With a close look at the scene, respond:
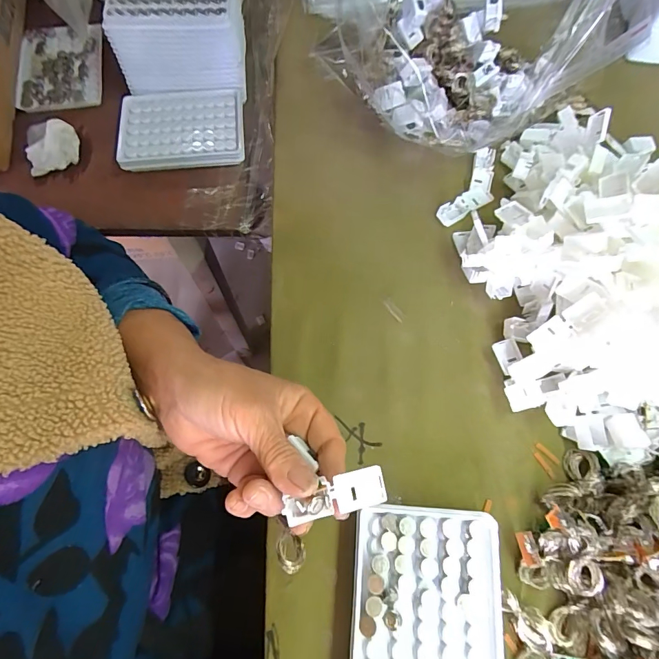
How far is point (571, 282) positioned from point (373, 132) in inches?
9.27

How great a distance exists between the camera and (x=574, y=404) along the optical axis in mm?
307

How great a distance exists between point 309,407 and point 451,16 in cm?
37.8

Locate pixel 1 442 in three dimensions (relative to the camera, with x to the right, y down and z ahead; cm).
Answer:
(-16.5, 5.7, 19.9)

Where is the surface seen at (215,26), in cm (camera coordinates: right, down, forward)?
(-11.5, -30.5, 39.8)

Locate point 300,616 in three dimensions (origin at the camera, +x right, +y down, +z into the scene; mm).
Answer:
(-20, 194, 267)

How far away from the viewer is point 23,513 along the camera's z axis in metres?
0.212

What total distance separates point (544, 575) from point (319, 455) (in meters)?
0.185

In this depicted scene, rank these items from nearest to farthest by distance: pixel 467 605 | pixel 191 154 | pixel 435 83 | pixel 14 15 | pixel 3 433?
1. pixel 3 433
2. pixel 467 605
3. pixel 435 83
4. pixel 191 154
5. pixel 14 15

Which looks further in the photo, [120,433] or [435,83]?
[435,83]

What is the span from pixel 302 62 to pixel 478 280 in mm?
311

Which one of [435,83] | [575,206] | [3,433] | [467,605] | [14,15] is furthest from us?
[14,15]

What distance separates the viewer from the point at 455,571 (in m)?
0.258

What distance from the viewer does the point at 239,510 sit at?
0.213 metres

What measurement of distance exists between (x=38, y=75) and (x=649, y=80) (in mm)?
702

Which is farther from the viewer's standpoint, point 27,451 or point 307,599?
point 307,599

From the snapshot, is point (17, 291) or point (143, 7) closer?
point (17, 291)

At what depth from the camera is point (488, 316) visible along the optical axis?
0.340 meters

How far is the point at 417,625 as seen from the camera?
0.829 feet

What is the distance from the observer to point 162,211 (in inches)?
16.49

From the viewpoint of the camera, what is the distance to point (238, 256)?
120.8 cm

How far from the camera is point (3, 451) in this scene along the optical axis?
0.198 metres

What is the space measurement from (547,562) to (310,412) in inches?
7.80
